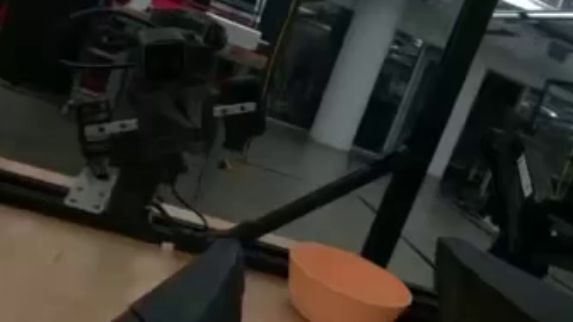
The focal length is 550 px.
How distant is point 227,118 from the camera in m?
0.582

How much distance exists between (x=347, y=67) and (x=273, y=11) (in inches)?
36.94

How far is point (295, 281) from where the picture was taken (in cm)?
71.2

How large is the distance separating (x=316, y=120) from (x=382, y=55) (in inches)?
34.22

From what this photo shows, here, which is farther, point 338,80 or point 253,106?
point 338,80

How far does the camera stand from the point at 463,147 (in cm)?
488.1

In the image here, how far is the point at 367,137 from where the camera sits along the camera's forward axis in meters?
5.288

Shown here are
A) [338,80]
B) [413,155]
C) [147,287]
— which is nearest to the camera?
[147,287]

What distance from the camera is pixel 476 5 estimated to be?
0.843 meters

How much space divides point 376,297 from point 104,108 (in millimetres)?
434

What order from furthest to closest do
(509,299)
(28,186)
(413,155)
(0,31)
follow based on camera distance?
(0,31)
(413,155)
(28,186)
(509,299)

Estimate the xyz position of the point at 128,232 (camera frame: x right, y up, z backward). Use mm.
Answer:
(-215, -98, -754)

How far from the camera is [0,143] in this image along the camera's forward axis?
3.149m

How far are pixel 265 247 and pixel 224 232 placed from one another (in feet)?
0.232

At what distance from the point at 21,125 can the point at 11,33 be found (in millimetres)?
641

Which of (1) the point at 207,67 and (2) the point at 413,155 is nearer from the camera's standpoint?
(1) the point at 207,67

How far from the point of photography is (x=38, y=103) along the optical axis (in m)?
4.341

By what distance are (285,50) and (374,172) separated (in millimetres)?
4256

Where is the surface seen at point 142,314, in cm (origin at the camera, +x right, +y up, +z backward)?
(-1.9, -2.0, -7.2)

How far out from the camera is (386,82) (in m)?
5.218

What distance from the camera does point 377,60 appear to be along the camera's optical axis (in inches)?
204.32

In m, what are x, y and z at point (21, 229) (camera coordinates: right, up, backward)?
(-0.317, -0.082, -0.661)

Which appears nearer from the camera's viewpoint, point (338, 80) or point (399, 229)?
point (399, 229)
